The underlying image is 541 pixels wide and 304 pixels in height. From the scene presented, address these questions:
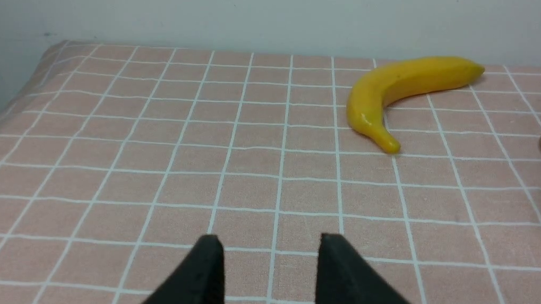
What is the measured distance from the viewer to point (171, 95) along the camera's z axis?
483 mm

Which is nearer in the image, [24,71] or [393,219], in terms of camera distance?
[393,219]

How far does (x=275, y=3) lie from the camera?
21.29 inches

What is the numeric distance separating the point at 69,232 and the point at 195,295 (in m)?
0.279

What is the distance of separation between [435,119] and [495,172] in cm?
8.2

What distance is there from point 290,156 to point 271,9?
216 mm

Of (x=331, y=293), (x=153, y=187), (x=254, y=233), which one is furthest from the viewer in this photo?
(x=153, y=187)

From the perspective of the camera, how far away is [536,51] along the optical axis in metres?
0.555

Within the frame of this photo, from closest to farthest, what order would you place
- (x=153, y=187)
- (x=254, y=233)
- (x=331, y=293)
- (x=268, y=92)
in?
(x=331, y=293)
(x=254, y=233)
(x=153, y=187)
(x=268, y=92)

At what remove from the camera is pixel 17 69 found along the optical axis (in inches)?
24.31

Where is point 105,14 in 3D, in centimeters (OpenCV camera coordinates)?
(-19.4, -16.2, 56.2)

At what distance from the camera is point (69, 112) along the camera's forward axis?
0.453 m

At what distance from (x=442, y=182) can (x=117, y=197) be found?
0.254 meters

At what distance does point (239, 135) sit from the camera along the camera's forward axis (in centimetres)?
43.1

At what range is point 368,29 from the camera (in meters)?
0.552

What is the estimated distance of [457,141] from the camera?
1.416 feet

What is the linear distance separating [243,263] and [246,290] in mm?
21

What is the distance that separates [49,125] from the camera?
0.434m

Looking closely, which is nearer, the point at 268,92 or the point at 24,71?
the point at 268,92

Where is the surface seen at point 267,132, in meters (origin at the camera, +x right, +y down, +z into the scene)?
(-0.003, -0.017, 0.435)

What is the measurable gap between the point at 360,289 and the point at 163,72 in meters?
0.464

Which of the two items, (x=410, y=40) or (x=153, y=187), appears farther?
(x=410, y=40)

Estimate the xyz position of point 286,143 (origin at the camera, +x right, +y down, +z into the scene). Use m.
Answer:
(0.014, -0.008, 0.422)
